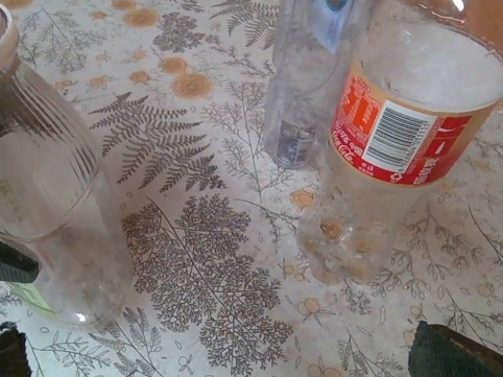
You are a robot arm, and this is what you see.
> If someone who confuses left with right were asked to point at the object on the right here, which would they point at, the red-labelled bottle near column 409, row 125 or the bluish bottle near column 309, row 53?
the bluish bottle
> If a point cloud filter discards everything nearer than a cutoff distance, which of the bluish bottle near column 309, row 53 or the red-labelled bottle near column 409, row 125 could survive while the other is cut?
the bluish bottle
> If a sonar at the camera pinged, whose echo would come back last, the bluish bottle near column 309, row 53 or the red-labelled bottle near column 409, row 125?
the bluish bottle
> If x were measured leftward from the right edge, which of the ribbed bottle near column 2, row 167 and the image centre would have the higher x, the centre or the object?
the object
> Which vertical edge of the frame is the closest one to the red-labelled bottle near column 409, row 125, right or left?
right
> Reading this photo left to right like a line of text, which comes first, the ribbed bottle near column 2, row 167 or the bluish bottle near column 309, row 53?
the ribbed bottle
